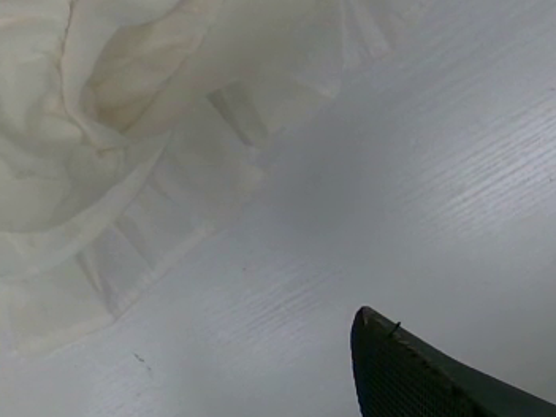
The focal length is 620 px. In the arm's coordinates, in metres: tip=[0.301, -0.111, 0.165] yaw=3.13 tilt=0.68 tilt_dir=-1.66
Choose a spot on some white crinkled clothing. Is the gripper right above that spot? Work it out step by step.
White crinkled clothing: pixel (13, 70)
Where the gripper would land: (162, 217)
Gap right in the image ≈ -0.066 m
Gap up in the image ≈ 0.067 m
Image right, in the arm's axes = (cos(yaw), sin(yaw)) = (cos(3.13), sin(3.13)) = (-1.000, 0.012)
Image up, in the arm's axes = (-sin(yaw), cos(yaw)) = (-0.012, -1.000)
Move = gap right × image right + gap up × image up = -0.066 × (-1.000, 0.012) + 0.067 × (-0.012, -1.000) = (0.065, -0.068) m
New position = tip + move = (0.301, -0.111) + (0.065, -0.068) = (0.366, -0.179) m
Length of the move = √(0.065² + (-0.068)²) = 0.094 m
Lined up (within 0.02 m)? 0.094 ≥ 0.02, so no
